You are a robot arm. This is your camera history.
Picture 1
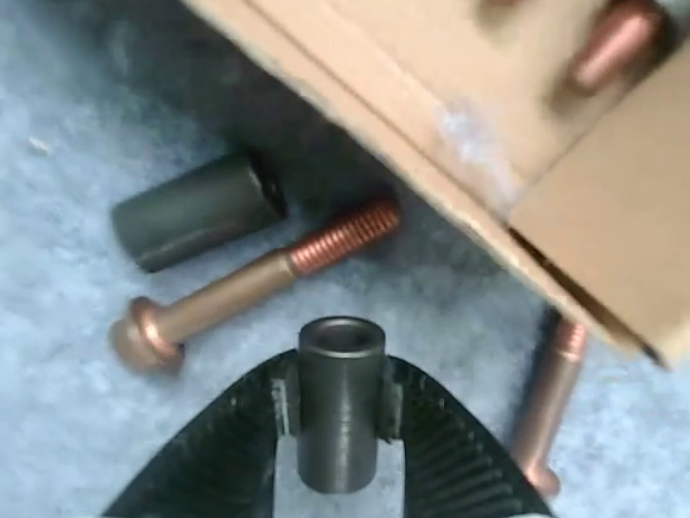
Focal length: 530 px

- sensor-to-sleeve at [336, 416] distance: 4 inches.
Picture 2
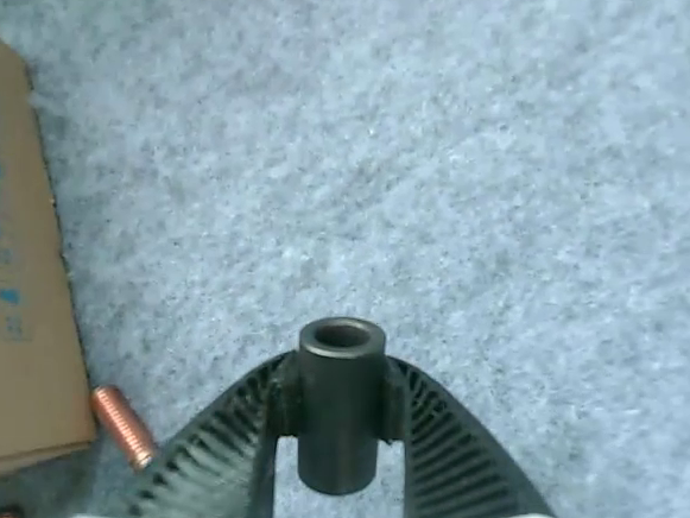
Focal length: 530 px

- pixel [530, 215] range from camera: 6 inches.
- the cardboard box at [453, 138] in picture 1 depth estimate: 5 inches.
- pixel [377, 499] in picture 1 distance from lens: 6 inches.
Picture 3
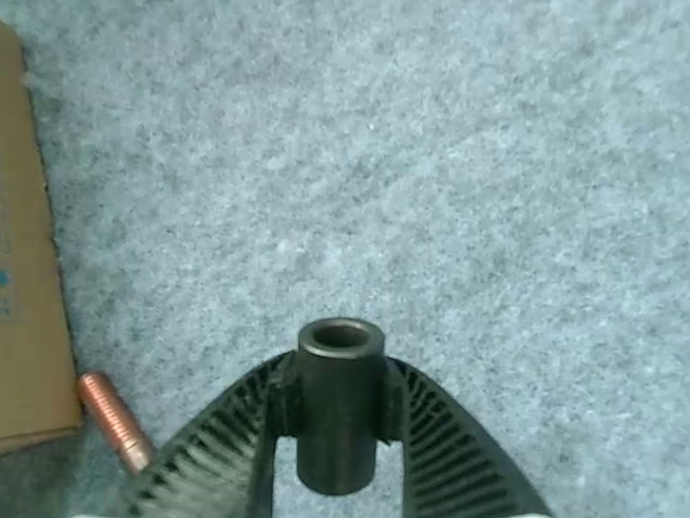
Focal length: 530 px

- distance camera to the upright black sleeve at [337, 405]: 4 inches.
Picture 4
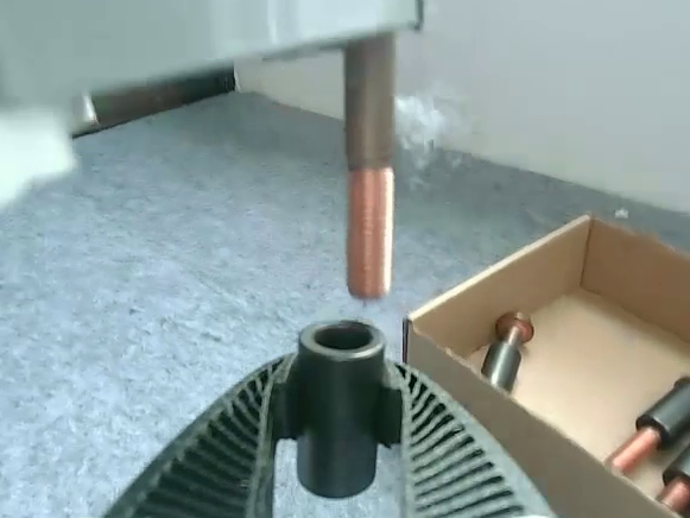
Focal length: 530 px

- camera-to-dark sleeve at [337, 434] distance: 4 inches.
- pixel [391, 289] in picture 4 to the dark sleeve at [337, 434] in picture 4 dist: 10 inches.
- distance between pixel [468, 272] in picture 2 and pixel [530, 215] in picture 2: 1 inch.
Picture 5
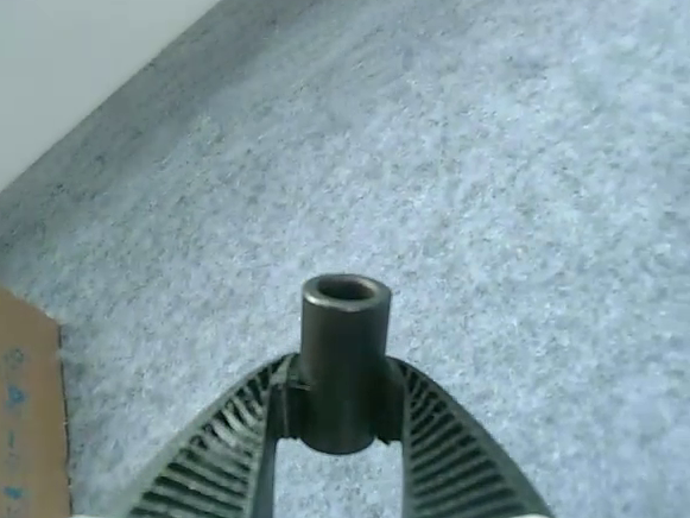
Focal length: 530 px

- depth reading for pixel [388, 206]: 9 inches.
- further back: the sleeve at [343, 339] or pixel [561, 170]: Pixel [561, 170].
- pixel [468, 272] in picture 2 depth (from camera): 6 inches.
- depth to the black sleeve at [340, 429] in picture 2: 4 inches.
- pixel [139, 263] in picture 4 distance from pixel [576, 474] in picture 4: 13 inches.
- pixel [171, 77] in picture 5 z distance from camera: 15 inches.
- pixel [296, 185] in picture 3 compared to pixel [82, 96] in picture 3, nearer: Pixel [296, 185] in picture 3.
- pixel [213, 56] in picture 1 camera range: 5 inches.
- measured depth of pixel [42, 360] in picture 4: 13 inches.
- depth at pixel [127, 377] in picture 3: 7 inches.
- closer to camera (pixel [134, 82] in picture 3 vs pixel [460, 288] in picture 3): Pixel [460, 288] in picture 3.
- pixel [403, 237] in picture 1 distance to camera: 5 inches.
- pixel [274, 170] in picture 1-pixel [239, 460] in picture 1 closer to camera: Pixel [239, 460] in picture 1.
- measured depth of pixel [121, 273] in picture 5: 11 inches.
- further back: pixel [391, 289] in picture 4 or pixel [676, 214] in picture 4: Pixel [676, 214] in picture 4.
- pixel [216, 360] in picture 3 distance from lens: 7 inches.
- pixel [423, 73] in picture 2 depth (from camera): 7 inches.
